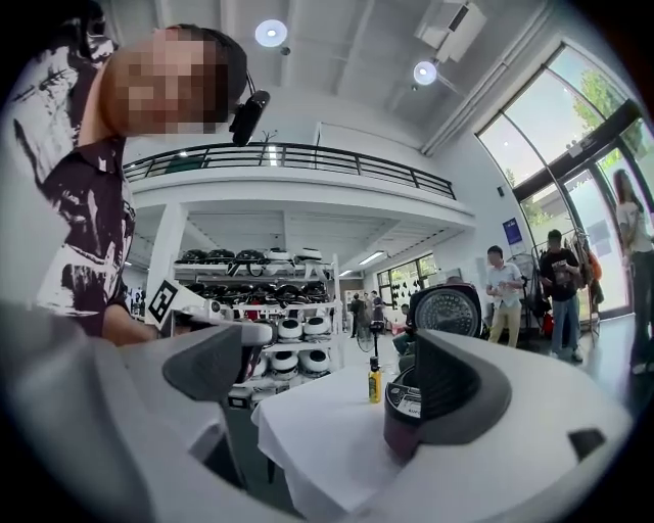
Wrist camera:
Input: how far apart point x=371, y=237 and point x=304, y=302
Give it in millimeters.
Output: Best guess: 2592 millimeters.
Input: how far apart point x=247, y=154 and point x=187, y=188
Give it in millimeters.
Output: Best guess: 1179 millimeters.
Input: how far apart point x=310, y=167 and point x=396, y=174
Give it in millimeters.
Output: Best guess: 1724 millimeters.
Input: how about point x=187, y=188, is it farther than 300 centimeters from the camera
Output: no
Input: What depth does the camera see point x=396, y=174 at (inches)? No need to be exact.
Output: Maybe 107 inches.
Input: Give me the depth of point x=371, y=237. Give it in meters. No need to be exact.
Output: Estimated at 3.60 meters.
